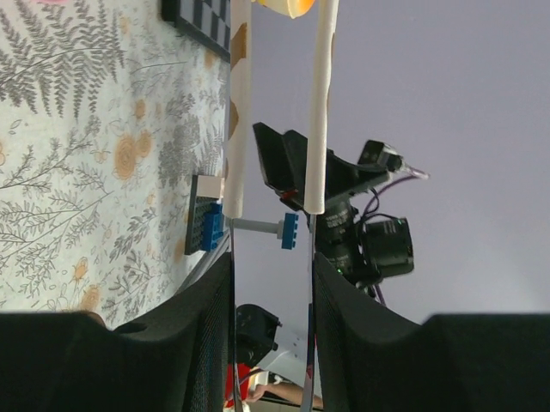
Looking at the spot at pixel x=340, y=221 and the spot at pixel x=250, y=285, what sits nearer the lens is the spot at pixel x=340, y=221.
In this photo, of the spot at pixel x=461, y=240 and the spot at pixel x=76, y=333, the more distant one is the spot at pixel x=461, y=240.
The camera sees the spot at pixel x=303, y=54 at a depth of 71 centimeters.
